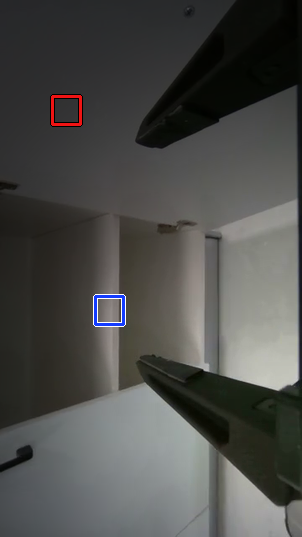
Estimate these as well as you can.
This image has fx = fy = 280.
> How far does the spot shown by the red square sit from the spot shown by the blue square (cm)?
38.1
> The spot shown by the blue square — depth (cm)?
56.7
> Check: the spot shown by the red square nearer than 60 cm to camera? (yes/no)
yes
